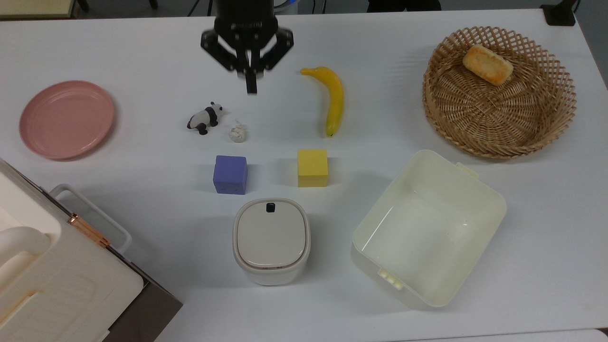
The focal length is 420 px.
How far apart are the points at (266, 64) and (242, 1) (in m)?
0.11
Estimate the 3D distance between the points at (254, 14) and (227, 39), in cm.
6.6
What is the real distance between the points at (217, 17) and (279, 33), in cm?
8.2
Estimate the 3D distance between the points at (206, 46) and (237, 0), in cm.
9.3
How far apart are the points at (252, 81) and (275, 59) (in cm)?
5.2
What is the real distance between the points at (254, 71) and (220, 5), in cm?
11.0
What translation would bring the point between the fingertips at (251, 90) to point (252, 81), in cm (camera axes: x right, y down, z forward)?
0.5, -0.7, -2.4
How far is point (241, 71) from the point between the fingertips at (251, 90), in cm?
4.5
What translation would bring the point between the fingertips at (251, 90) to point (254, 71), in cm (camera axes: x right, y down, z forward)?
1.0, -1.9, -4.1
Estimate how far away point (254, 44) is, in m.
0.56
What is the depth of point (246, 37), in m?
0.56
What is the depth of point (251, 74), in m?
0.61
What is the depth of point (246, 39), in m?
0.56
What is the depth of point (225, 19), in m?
0.52
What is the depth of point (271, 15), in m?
0.54
